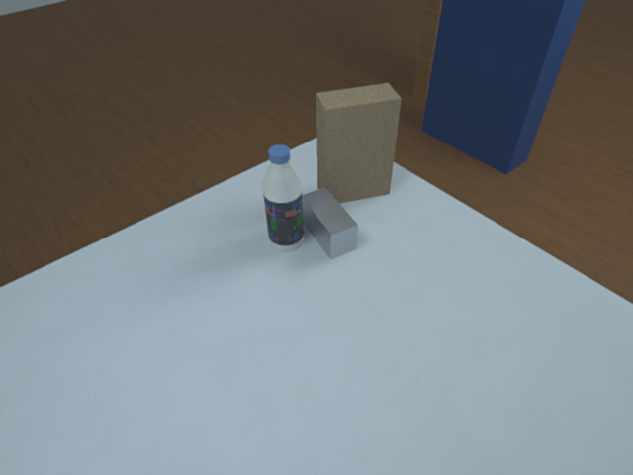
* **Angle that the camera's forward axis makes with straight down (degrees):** 46
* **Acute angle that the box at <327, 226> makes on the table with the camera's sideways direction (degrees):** 62
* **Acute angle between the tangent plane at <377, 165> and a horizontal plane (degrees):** 90
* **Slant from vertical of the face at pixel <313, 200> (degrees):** 89
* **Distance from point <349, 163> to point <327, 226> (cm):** 13
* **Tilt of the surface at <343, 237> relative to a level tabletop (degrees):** 90
